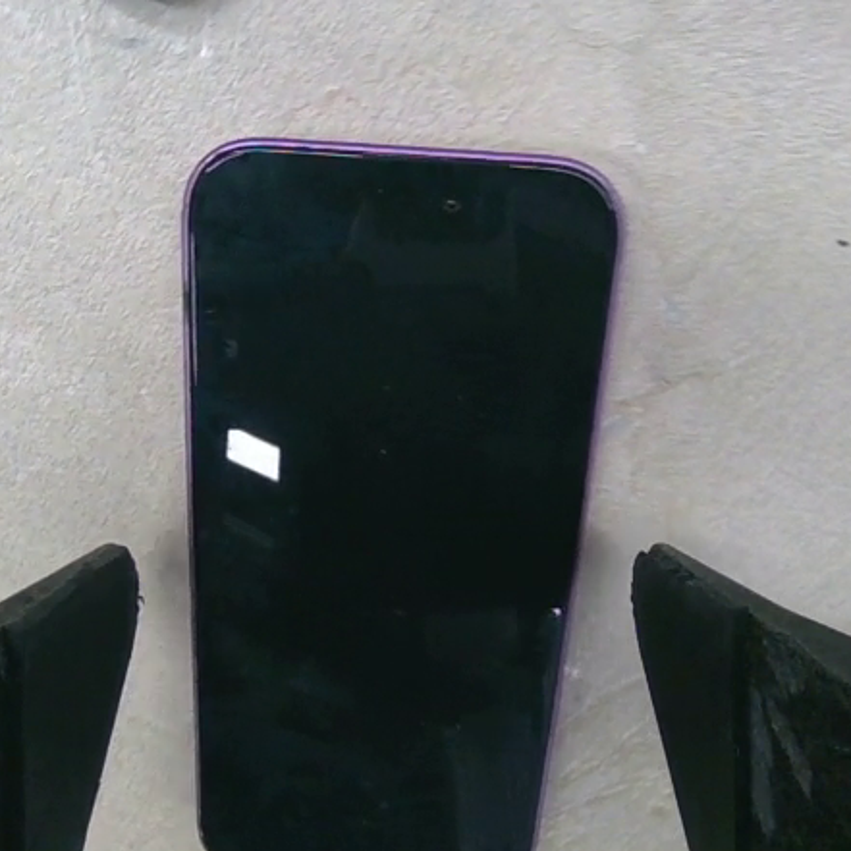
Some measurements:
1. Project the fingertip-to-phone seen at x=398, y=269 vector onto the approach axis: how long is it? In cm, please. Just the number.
3.4
